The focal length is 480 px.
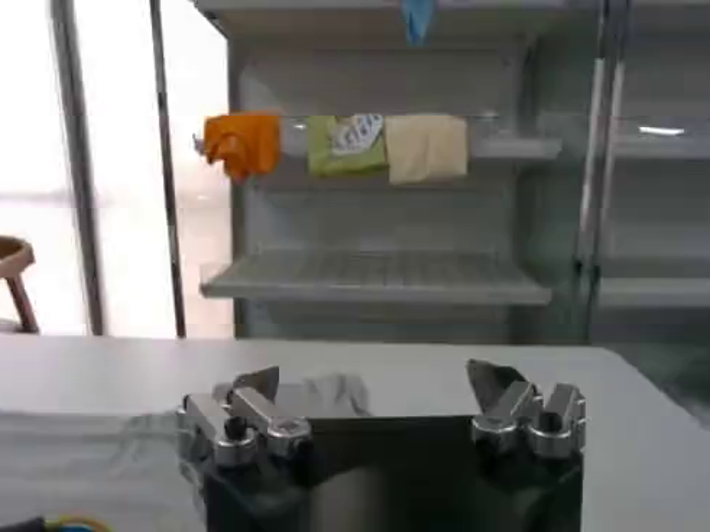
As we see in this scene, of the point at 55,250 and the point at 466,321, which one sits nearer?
the point at 466,321

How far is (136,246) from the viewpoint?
1926 mm

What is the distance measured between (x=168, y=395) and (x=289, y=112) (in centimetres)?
119.9

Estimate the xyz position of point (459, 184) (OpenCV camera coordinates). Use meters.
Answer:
(0.334, -0.260, 1.529)

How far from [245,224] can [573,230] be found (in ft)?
3.319

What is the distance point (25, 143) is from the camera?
6.239 ft

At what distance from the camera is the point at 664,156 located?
1.126m

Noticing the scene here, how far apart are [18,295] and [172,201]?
0.902 m

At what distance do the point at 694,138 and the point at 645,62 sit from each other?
427mm

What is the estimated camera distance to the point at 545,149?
1.155 m

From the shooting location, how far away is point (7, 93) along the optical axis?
186.7 cm

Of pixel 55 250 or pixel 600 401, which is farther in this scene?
pixel 55 250

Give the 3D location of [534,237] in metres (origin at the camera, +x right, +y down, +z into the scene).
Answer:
(0.519, -0.081, 1.371)

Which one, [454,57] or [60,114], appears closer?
[454,57]

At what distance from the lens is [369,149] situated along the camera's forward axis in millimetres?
1154

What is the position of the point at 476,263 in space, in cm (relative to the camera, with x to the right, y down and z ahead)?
(37.1, -0.6, 145.1)

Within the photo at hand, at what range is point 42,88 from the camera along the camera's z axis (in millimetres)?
1850

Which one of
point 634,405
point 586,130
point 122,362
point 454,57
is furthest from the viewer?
point 454,57

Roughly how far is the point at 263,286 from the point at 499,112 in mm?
916

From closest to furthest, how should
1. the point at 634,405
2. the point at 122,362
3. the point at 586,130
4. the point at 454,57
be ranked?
the point at 634,405
the point at 122,362
the point at 586,130
the point at 454,57

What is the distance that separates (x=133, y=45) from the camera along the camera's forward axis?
1766mm

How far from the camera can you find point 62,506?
0.372 meters

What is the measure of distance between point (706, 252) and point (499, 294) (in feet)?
2.782
